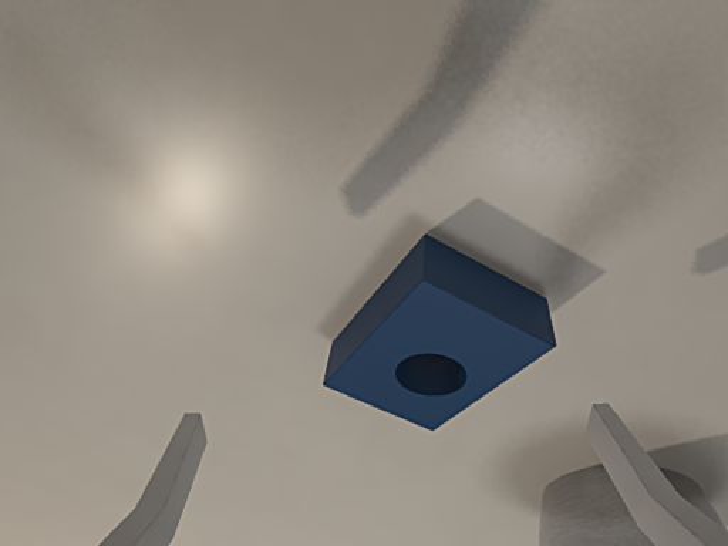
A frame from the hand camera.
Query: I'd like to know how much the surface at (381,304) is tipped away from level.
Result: about 90°
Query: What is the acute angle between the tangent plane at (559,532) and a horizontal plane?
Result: about 81°
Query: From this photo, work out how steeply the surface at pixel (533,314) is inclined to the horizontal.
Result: about 90°
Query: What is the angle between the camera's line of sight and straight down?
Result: about 43°
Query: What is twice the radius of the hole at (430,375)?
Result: about 2.3 centimeters
